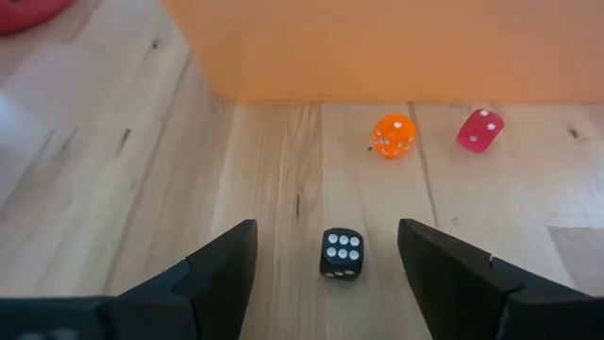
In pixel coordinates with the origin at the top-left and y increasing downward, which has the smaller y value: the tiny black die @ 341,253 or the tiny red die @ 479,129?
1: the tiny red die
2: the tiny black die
1
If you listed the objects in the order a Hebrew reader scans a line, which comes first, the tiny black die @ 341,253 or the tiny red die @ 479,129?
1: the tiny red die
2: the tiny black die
1
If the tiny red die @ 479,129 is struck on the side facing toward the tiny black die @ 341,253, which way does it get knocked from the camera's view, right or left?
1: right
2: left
1
